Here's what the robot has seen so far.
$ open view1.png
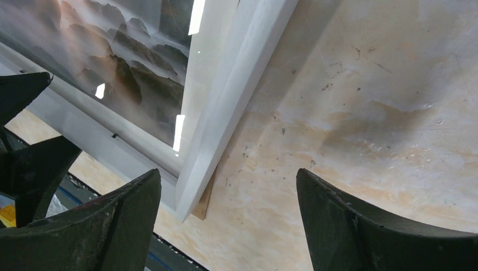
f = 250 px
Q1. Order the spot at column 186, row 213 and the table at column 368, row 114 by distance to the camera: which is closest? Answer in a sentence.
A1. The nearer one is the table at column 368, row 114.

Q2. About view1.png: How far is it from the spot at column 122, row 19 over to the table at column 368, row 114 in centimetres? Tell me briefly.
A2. roughly 17.4 centimetres

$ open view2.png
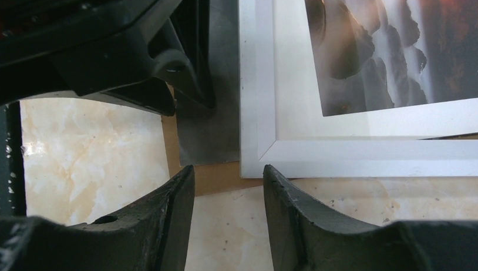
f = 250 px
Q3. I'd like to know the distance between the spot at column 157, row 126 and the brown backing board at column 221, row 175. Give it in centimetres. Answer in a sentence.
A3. That's roughly 6.0 centimetres.

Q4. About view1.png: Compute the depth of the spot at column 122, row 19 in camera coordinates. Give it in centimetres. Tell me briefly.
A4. 18.0 centimetres from the camera.

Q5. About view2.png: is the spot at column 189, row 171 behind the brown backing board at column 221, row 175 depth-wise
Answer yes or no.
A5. No

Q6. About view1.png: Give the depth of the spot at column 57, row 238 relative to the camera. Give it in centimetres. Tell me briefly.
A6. Depth: 6.0 centimetres.

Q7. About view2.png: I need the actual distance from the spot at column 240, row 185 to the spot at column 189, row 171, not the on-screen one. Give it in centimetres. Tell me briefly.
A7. About 5.4 centimetres, straight-line.

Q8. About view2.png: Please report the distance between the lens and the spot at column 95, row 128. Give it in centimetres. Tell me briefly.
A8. Looks like 18.6 centimetres.

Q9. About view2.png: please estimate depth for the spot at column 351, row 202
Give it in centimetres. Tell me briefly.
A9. Estimated at 18.4 centimetres.

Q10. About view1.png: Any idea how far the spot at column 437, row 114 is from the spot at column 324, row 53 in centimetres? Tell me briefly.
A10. Just about 6.3 centimetres.

